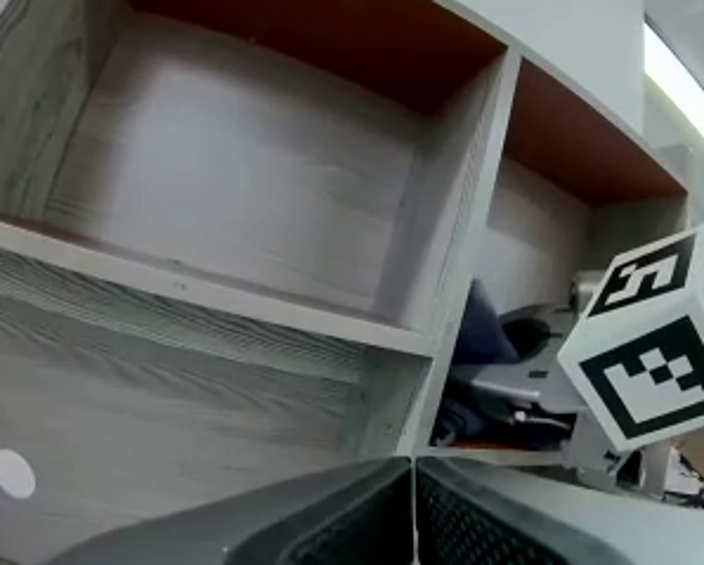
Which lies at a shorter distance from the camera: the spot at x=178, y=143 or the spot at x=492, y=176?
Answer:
the spot at x=492, y=176
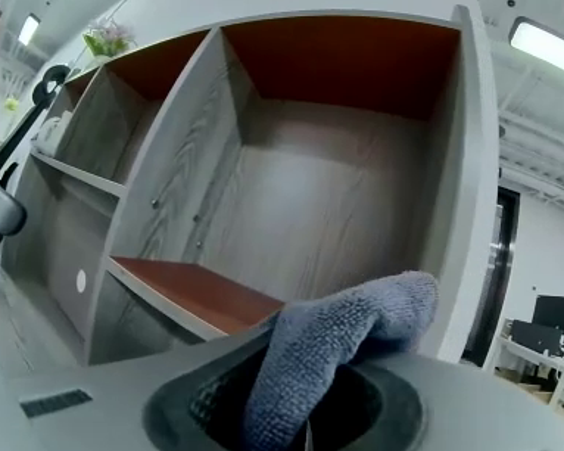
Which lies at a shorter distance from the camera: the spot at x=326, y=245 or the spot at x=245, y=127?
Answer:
the spot at x=326, y=245
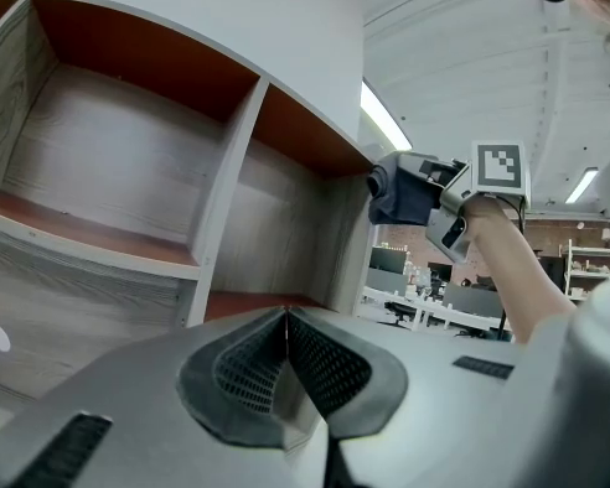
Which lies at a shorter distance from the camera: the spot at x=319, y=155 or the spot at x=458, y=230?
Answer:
the spot at x=458, y=230
